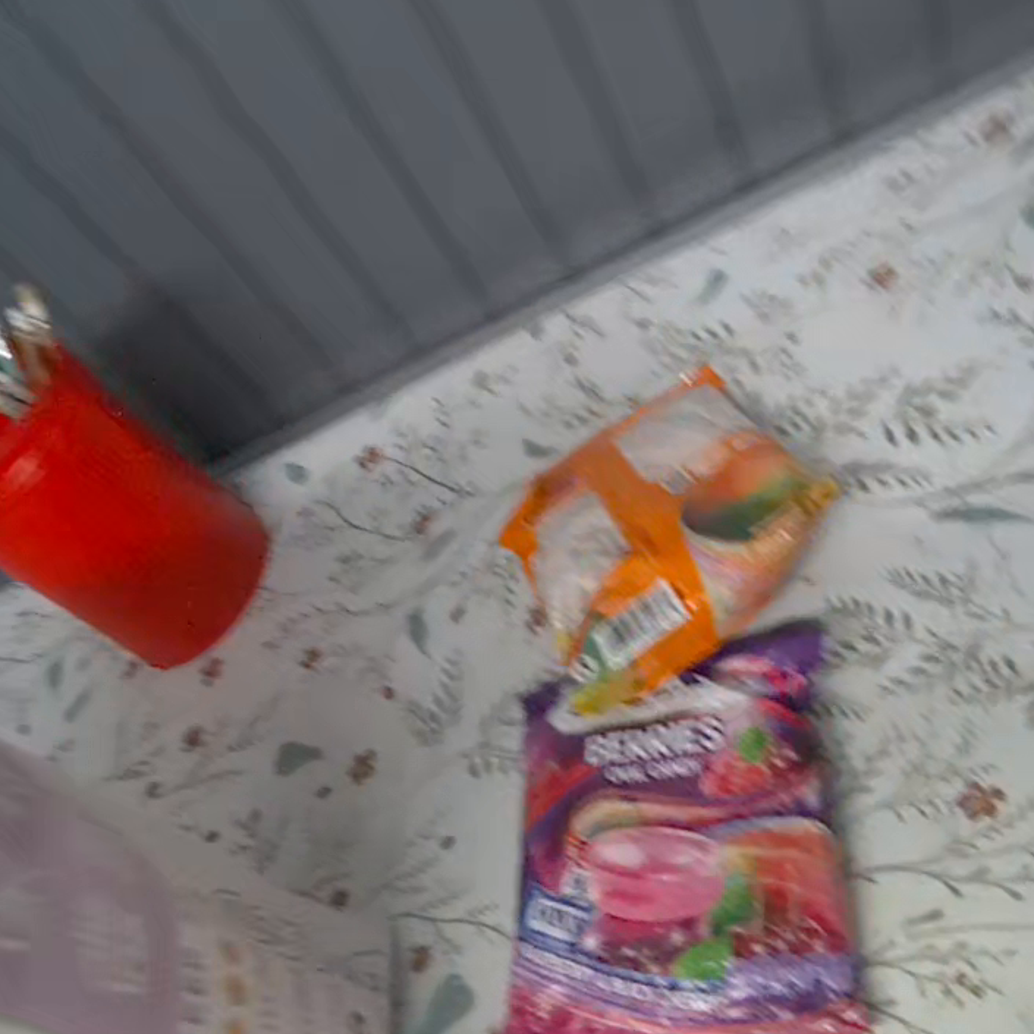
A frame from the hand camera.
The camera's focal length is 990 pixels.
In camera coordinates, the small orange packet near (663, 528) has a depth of 39.3 cm.
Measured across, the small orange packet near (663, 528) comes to 12.2 cm.
